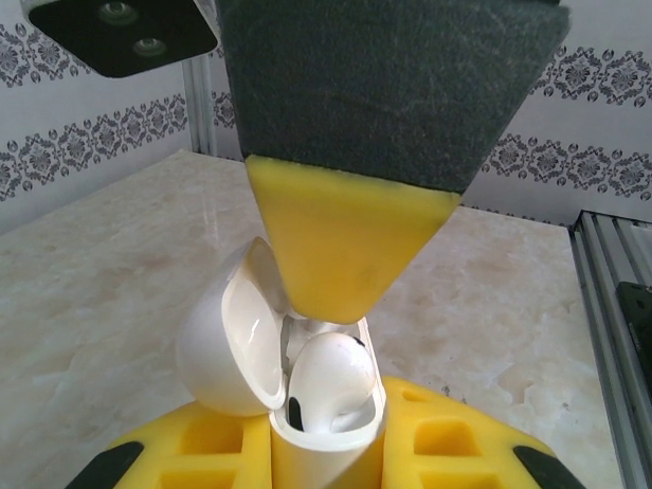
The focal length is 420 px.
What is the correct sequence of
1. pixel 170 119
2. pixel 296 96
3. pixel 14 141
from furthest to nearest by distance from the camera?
pixel 170 119, pixel 14 141, pixel 296 96

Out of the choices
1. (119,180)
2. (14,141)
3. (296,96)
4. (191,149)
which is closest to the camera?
(296,96)

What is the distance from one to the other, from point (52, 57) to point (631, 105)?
810 millimetres

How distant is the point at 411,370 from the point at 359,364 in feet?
1.070

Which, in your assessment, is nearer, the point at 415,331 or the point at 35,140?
the point at 415,331

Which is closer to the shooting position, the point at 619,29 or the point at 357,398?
the point at 357,398

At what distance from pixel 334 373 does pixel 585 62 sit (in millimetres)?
688

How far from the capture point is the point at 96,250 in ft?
1.695

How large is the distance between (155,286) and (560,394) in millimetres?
416

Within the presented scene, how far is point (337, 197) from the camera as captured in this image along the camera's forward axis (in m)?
0.065

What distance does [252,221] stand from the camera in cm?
59.6

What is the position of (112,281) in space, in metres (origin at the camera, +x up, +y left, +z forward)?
(-0.041, 0.240, 0.465)

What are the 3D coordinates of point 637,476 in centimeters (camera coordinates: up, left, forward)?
(-17.2, -23.1, 30.5)

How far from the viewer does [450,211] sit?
6.5cm

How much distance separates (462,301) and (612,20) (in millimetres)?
436

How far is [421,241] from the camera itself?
6.9 centimetres

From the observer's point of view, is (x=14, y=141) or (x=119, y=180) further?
(x=119, y=180)

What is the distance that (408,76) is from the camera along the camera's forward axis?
0.182ft

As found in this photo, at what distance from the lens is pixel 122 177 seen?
721 mm

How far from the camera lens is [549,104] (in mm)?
624

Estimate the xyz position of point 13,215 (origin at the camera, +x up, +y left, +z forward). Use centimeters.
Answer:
(3.9, 42.4, 55.7)

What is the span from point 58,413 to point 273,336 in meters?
0.332

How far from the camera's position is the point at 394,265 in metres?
0.073
